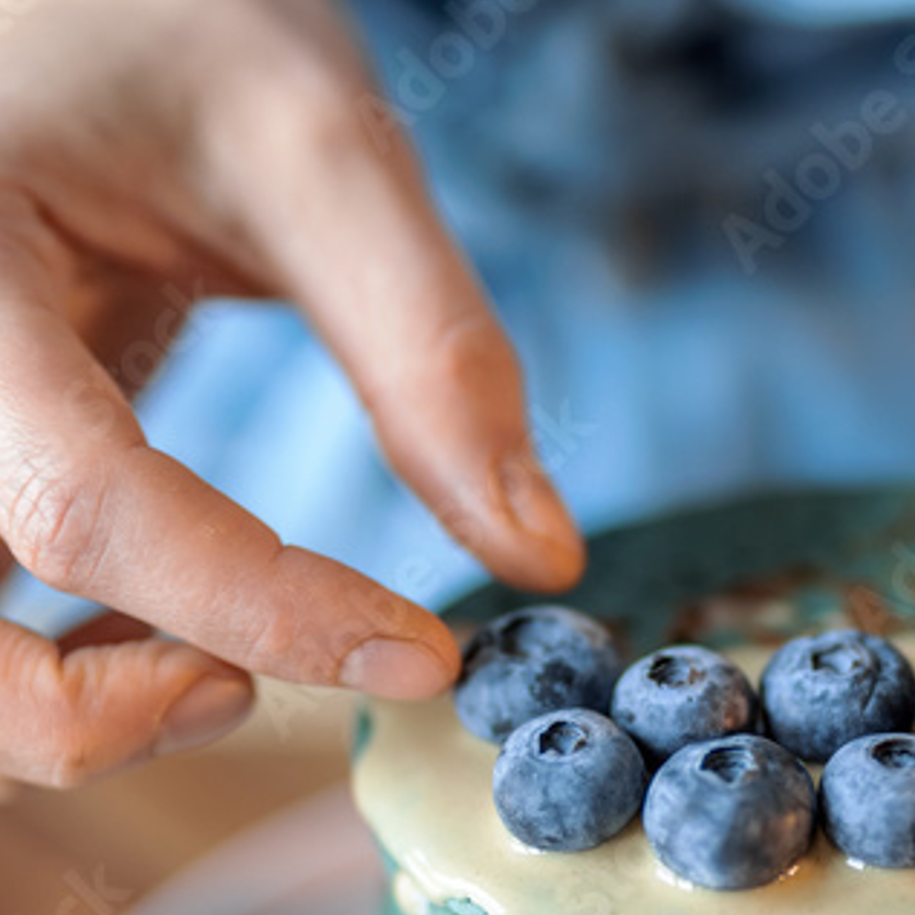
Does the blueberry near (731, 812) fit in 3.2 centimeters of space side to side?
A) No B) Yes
B) Yes
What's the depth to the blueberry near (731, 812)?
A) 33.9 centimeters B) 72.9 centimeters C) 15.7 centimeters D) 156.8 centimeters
A) 33.9 centimeters
